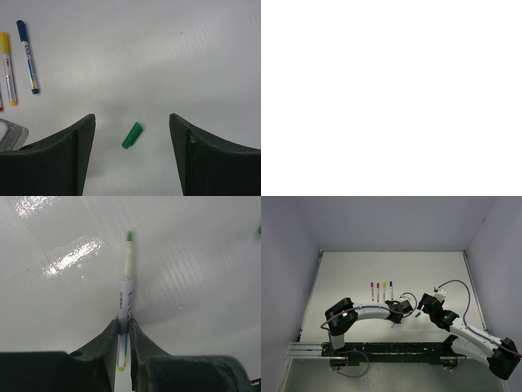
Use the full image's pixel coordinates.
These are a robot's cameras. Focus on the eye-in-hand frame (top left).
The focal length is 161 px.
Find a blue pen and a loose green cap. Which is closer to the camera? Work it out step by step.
Blue pen: at (27, 56), depth ≈ 28.9 cm
Loose green cap: at (132, 135), depth ≈ 23.1 cm
Compare the depths: 23.1 < 28.9
Closer to the camera: loose green cap
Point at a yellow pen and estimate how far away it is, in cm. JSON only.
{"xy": [7, 67], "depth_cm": 30.1}
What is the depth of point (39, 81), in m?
0.289
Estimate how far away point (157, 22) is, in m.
0.236
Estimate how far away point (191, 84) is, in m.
0.220
